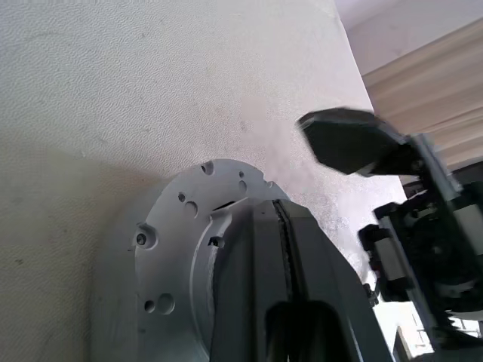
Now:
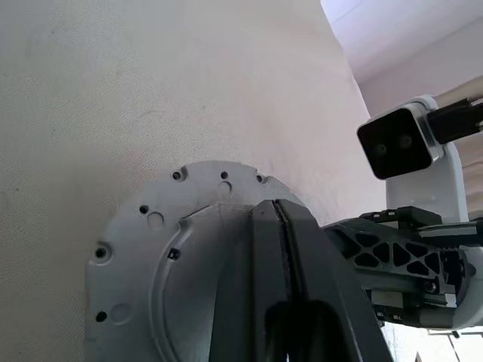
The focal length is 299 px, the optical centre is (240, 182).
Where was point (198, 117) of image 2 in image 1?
[151, 50]
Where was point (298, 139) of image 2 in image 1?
[277, 85]
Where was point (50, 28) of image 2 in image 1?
out of view
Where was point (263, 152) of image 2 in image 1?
[235, 98]
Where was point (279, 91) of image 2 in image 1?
[254, 28]
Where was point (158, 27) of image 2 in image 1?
out of view
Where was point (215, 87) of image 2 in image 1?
[173, 15]
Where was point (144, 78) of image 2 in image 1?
out of view
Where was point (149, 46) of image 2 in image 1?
out of view
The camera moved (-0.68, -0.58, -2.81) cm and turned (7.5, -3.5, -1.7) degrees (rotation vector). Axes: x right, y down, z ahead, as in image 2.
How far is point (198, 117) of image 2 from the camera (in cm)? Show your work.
Match in image 1: (151, 50)
Lens distortion: small
Without the rotation = (151, 50) rotated by (-7.5, 3.5, 1.7) degrees = (177, 94)
Parallax in y = 94 - 117 = -23 px
Pixels from centre = 94 - 182 = -88 px
Depth = (focal length * move down - pixels from centre * move ahead) / parallax = (299 * (-0.58) - (-88) * (-2.81)) / (-23) = (-173.42 - 247.28) / (-23) = -420.7 / (-23) = 18.3 cm
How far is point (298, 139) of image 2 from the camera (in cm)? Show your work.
Match in image 1: (277, 85)
Lens distortion: small
Without the rotation = (277, 85) rotated by (-7.5, 3.5, 1.7) degrees = (296, 127)
Parallax in y = 127 - 139 = -12 px
Pixels from centre = 127 - 182 = -55 px
Depth = (focal length * move down - pixels from centre * move ahead) / parallax = (299 * (-0.58) - (-55) * (-2.81)) / (-12) = (-173.42 - 154.55) / (-12) = -327.97 / (-12) = 27.3 cm
